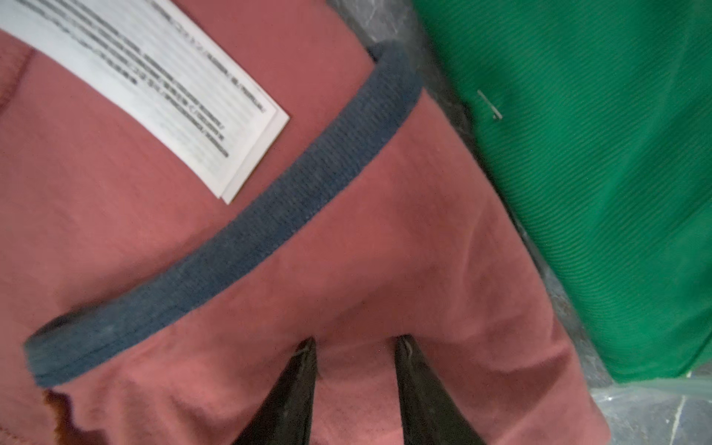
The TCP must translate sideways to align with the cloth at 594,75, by 8 cm to the right.
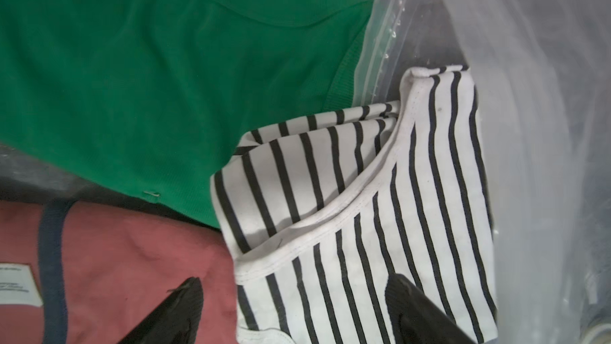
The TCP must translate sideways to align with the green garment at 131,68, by 11 cm to the left.
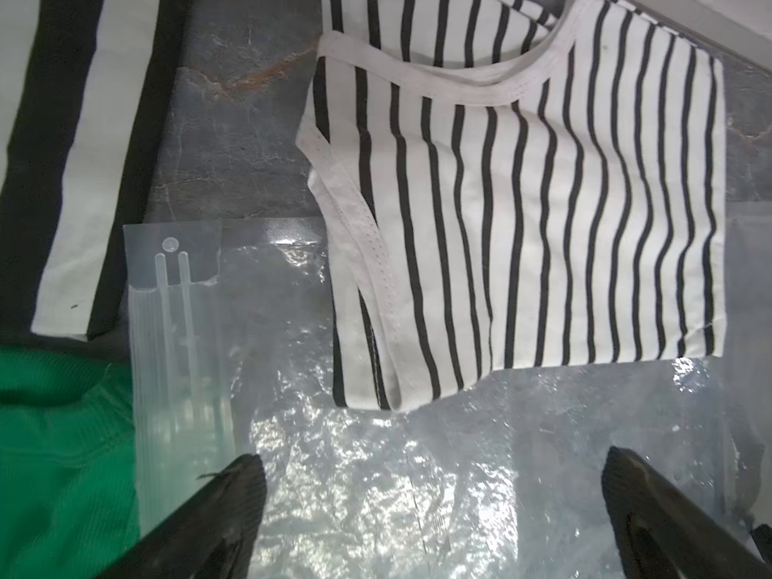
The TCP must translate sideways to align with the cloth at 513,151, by 4 cm to the right.
